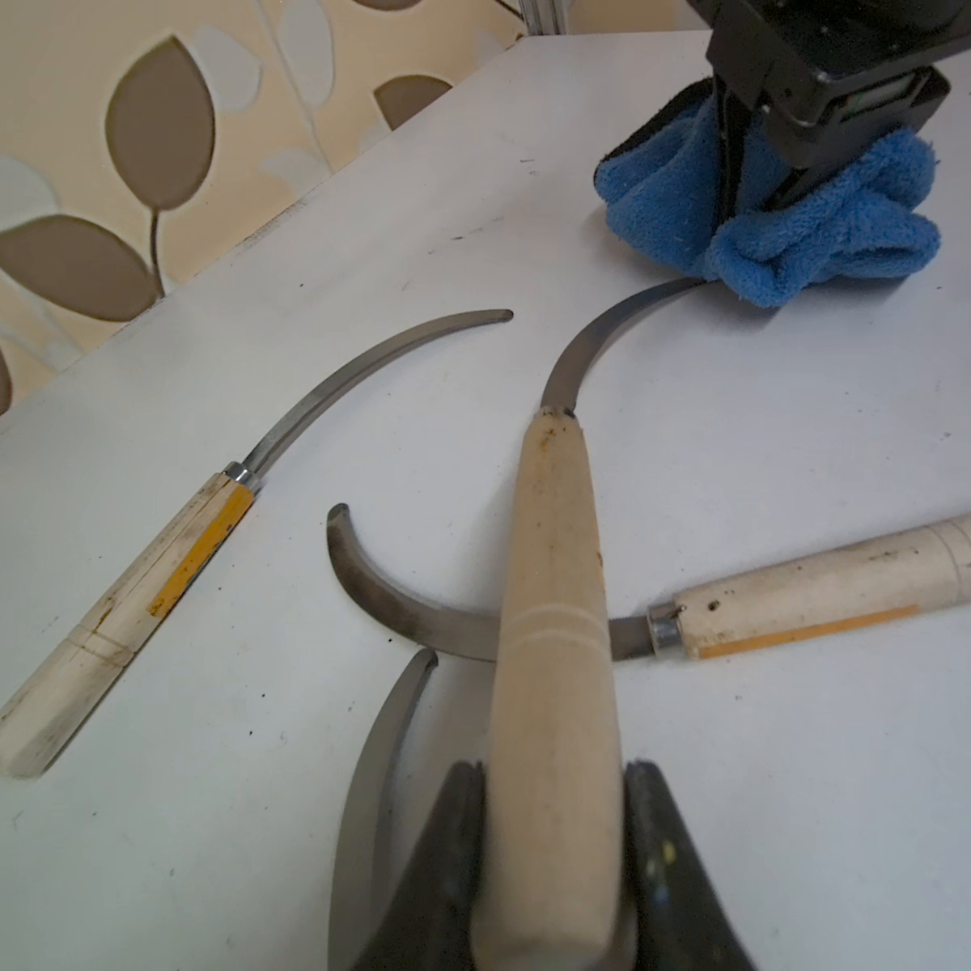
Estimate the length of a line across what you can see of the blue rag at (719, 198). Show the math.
Physical size ≈ 16.3 cm
Edges: (594, 177), (938, 235)
Size in the image = sqrt((938 - 594)^2 + (235 - 177)^2) = 349 px
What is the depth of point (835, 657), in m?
0.165
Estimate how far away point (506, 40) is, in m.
0.630
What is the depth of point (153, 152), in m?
0.427
